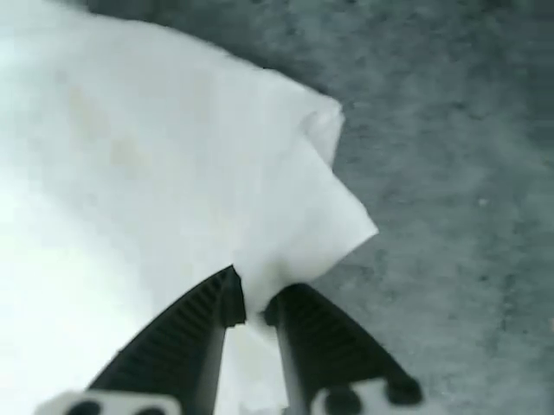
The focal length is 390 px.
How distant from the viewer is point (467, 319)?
0.17 meters

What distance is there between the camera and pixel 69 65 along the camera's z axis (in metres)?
0.14

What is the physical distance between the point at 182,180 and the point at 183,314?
0.06 metres

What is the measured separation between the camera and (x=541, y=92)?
0.14 m

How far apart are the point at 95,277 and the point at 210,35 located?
10.8 cm

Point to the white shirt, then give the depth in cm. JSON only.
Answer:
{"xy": [129, 173], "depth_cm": 15.0}

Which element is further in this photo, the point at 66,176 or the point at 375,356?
the point at 66,176

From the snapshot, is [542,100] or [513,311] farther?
[513,311]

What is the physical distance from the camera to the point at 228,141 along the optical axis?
0.469ft

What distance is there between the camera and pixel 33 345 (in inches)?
6.95

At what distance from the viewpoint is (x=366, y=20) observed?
0.453ft

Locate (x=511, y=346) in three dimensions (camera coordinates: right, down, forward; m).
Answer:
(0.102, 0.060, 0.169)

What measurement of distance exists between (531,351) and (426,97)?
120mm

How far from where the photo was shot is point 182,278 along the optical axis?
0.16 metres

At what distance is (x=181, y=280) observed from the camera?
160mm

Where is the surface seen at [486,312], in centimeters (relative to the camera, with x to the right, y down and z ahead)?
(8.9, 4.4, 16.5)

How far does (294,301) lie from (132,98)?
3.63 inches

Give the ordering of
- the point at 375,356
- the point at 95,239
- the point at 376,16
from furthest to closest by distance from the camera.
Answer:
the point at 95,239 → the point at 376,16 → the point at 375,356
